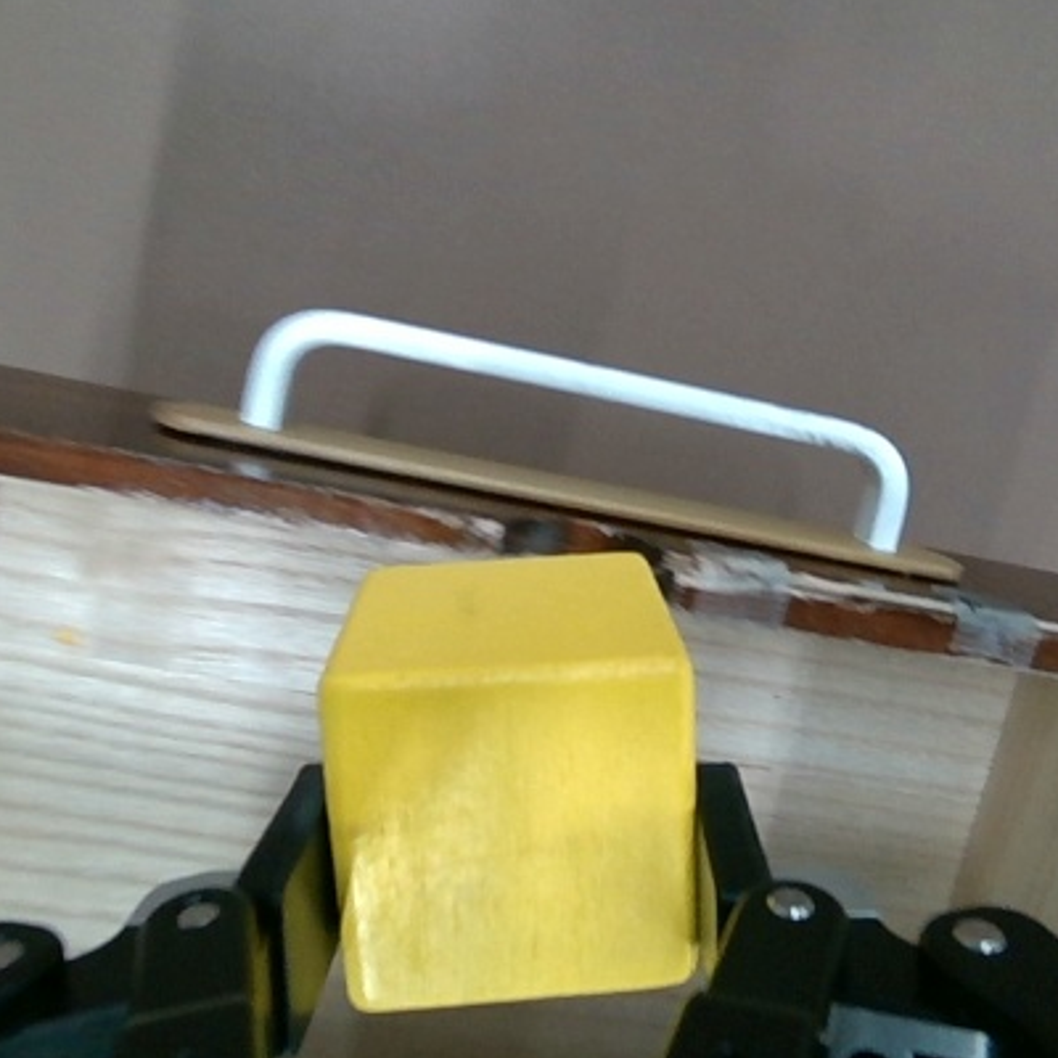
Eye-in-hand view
Input: is the yellow block over 6 cm wide
Answer yes or no.
Output: no
Input: From the camera's point of view, which is nearer: the drawer or the yellow block?
Output: the yellow block
